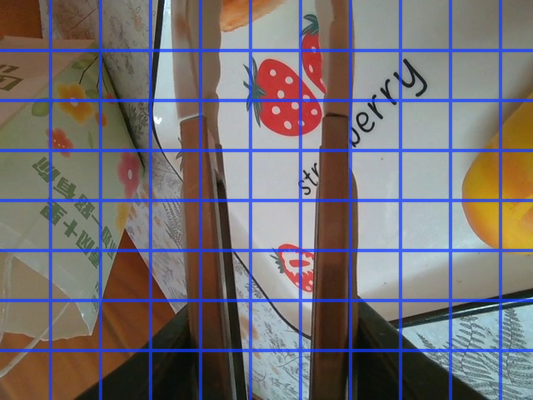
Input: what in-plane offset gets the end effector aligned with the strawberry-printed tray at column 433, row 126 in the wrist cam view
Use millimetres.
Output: Right by 70mm and up by 38mm.
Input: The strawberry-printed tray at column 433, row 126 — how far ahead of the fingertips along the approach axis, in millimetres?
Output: 69mm.
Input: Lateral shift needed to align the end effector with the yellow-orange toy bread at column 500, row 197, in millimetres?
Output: Right by 74mm.
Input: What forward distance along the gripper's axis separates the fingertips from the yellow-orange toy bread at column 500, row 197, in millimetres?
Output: 24mm.
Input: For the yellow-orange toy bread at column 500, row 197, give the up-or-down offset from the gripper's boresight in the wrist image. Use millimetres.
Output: Up by 26mm.
